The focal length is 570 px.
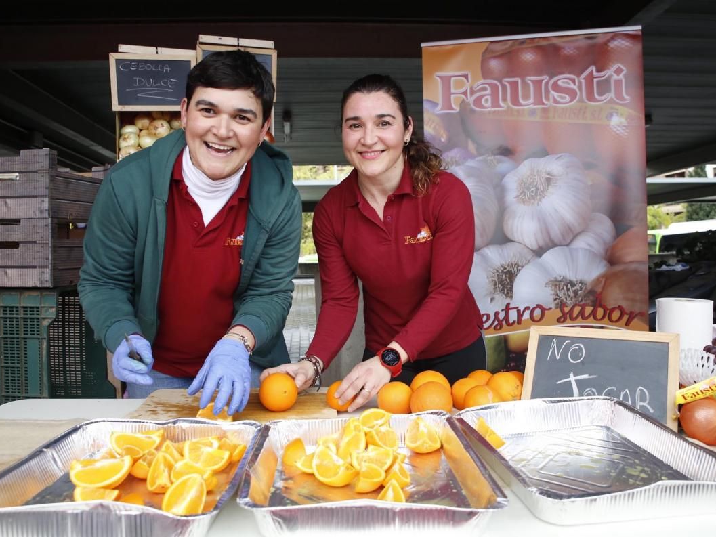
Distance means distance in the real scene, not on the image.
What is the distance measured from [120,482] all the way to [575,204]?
10.8 feet

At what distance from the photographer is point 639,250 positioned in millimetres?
3735

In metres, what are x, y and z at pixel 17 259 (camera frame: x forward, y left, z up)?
(3.42, 2.03, 0.05)

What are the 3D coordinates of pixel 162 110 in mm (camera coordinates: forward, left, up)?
(3209, 1100, 892)

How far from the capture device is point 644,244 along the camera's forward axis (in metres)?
3.70

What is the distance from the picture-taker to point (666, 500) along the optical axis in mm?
1104

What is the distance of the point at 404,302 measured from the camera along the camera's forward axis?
246cm

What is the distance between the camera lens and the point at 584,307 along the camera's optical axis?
149 inches

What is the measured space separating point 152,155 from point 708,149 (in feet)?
41.4

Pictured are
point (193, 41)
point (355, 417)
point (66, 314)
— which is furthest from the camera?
point (193, 41)

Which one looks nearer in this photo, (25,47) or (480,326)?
(480,326)

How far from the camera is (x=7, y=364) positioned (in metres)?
3.39

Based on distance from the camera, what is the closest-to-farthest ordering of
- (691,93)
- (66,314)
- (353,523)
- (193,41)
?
(353,523) → (66,314) → (193,41) → (691,93)

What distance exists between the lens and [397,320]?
98.5 inches

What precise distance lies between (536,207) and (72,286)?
3.05 metres

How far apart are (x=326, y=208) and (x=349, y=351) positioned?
2567mm

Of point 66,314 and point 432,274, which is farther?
point 66,314

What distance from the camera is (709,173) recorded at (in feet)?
140

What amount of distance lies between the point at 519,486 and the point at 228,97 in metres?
1.52

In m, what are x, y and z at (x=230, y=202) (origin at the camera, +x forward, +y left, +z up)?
(2.21, 0.49, 0.26)

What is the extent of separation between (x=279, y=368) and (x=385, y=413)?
0.56 metres

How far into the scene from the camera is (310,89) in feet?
23.5

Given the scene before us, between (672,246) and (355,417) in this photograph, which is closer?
(355,417)
